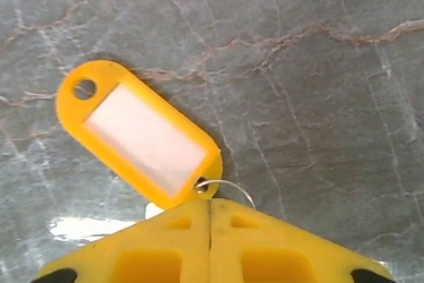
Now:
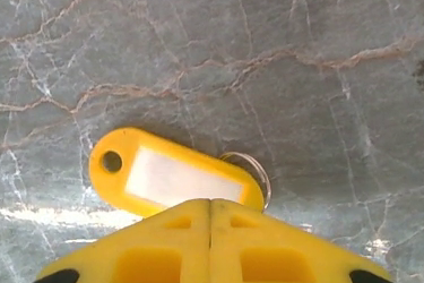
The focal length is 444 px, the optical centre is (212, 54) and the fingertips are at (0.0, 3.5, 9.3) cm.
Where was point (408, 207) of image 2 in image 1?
out of view
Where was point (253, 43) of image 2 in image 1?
[282, 20]
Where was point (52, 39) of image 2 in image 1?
[78, 24]
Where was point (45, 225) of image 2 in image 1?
[73, 217]
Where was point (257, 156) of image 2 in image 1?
[290, 142]
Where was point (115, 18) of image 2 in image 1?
[140, 0]
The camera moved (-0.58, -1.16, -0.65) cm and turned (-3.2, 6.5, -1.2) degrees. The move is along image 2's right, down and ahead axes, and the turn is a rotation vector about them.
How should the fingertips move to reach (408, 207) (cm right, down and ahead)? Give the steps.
Match in image 1: out of view, so can't triangulate
Depth by eye: about 11.7 cm
Right of the camera = (x - centre x) * depth / focal length = (408 - 212) * 11.7 / 444 = 5.2 cm
Down from the camera = (y - centre y) * depth / focal length = (207 - 54) * 11.7 / 444 = 4.0 cm
From the fingertips = (right, down, depth) - fingertips = (5.2, 4.0, 11.7) - (0.0, 3.5, 9.3) = (5.2, 0.5, 2.4) cm
Between the fingers? no
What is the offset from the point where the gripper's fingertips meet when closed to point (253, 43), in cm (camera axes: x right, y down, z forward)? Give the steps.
Match in image 1: (282, 20)
Lens distortion: small
Without the rotation = (282, 20) rotated by (3.2, -6.5, 1.2) degrees = (232, -4)
Disparity in y = -4 - 43 = -47 px
Pixels from centre = -4 - 54 = -58 px
Depth = (focal length * move down - pixels from centre * move ahead) / disparity = (444 * (-1.16) - (-58) * (-0.65)) / (-47) = (-515.04 - 37.7) / (-47) = -552.74 / (-47) = 11.8 cm
Right of the camera = (x - centre x) * depth / focal length = (253 - 212) * 11.8 / 444 = 1.1 cm
Down from the camera = (y - centre y) * depth / focal length = (43 - 54) * 11.8 / 444 = -0.3 cm
From the fingertips = (right, down, depth) - fingertips = (1.1, -0.3, 11.8) - (0.0, 3.5, 9.3) = (1.1, -3.8, 2.5) cm
Between the fingers? no
